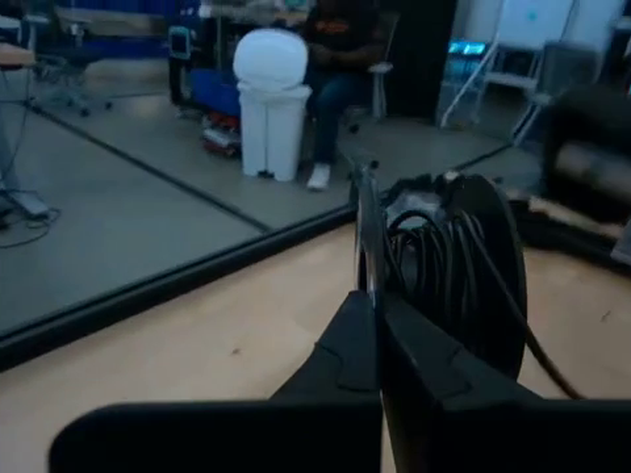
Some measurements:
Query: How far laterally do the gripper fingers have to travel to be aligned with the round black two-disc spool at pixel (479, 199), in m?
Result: Taken left-right from the claw, the round black two-disc spool at pixel (479, 199) is located 0.039 m right.
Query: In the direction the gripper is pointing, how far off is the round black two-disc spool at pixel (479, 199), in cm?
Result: The approach depth from the fingertips to the round black two-disc spool at pixel (479, 199) is about 5.1 cm.
